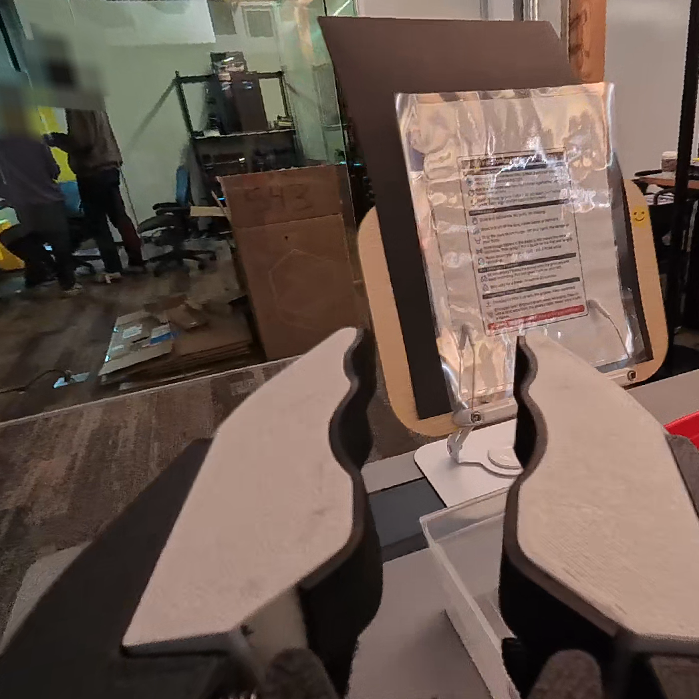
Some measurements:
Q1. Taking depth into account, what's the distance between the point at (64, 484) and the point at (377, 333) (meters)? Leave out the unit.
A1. 2.074

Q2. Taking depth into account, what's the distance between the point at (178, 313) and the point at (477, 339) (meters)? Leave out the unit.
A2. 3.133

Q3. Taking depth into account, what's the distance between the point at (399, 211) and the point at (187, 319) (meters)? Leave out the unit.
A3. 3.003

